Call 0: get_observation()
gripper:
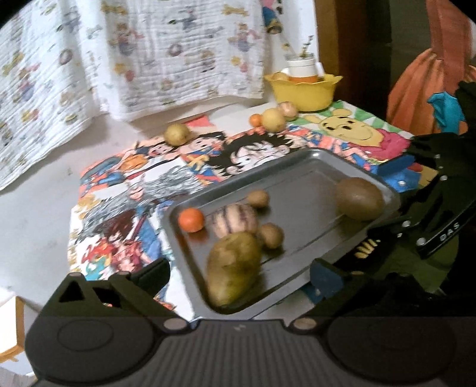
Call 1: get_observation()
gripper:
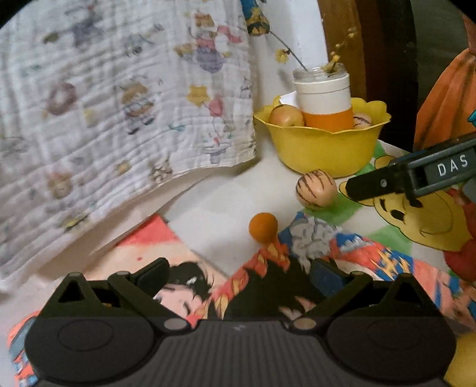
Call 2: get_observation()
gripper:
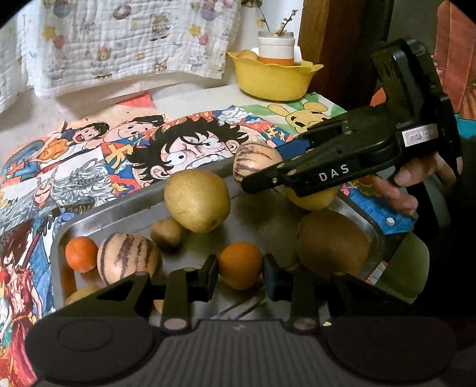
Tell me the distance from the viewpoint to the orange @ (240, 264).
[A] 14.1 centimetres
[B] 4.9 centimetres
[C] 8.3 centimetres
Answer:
[A]
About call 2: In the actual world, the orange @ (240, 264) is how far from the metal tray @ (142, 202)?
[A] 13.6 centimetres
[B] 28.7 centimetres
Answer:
[A]
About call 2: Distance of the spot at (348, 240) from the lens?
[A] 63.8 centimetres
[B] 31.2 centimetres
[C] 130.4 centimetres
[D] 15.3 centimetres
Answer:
[D]
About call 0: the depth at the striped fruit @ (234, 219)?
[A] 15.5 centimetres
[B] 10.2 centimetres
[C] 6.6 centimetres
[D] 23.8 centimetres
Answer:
[D]
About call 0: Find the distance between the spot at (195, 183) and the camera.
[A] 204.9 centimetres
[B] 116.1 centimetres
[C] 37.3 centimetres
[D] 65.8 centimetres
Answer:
[C]
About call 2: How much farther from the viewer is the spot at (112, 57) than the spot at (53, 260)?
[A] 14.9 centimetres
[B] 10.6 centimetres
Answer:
[A]
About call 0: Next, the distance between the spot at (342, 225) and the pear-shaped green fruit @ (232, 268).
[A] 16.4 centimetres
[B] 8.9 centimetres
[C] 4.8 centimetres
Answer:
[A]
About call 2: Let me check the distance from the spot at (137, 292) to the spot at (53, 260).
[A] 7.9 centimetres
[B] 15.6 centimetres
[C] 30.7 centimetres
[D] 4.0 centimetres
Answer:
[B]
